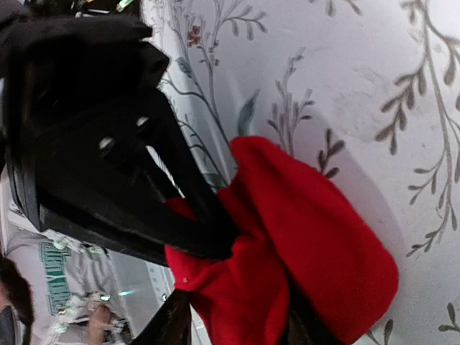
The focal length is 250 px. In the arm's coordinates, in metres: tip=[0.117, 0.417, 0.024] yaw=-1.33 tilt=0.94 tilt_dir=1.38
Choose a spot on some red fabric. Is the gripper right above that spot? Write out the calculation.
Red fabric: pixel (302, 231)
Spot straight below the gripper: (234, 296)
Gap right in the image ≈ 0.026 m
Gap up in the image ≈ 0.034 m
Image right, in the arm's axes = (cos(yaw), sin(yaw)) = (cos(-1.33), sin(-1.33)) = (0.238, -0.971)
Image up, in the arm's axes = (-sin(yaw), cos(yaw)) = (0.971, 0.238)
Move = gap right * image right + gap up * image up = 0.026 * (0.238, -0.971) + 0.034 * (0.971, 0.238) = (0.039, -0.017) m
Target = tip + move = (0.117, 0.417) + (0.039, -0.017) = (0.156, 0.400) m
Length of the move = sqrt(0.039^2 + (-0.017)^2) = 0.043 m
Lined up (within 0.02 m)? 0.043 >= 0.02, so no
